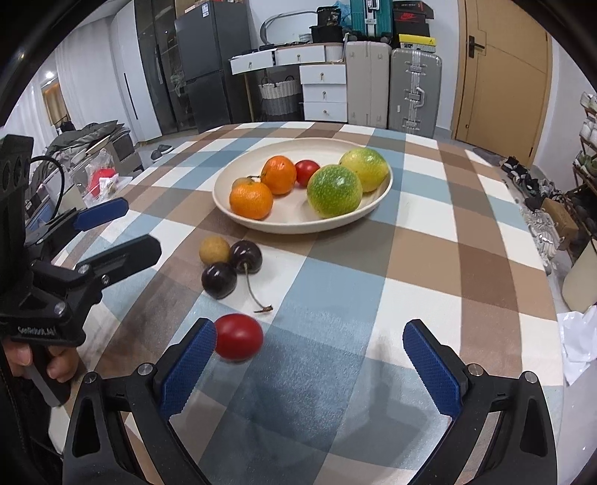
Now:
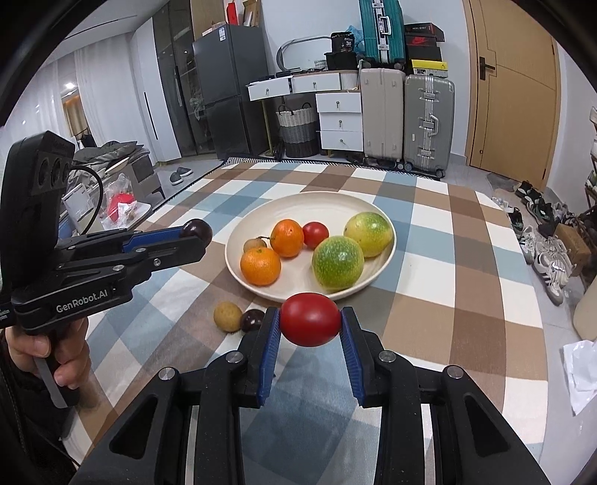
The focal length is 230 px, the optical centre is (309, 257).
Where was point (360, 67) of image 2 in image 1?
[346, 40]
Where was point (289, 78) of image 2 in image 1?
[273, 51]
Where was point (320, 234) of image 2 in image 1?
[313, 171]
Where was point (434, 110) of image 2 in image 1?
[420, 83]
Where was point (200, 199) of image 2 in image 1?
[184, 158]
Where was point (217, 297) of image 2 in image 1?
[203, 238]
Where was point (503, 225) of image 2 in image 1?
[495, 179]
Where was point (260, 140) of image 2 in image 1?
[242, 113]
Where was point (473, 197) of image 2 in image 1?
[463, 154]
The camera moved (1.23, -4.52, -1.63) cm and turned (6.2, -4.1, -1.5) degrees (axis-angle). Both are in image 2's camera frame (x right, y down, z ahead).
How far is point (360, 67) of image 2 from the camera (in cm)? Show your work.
Match in image 1: (346, 40)
Lens distortion: too large to triangulate
Depth: about 156.9 cm
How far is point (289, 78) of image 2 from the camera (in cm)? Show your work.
Match in image 1: (273, 51)
Lens distortion: too large to triangulate
Depth: about 178.5 cm
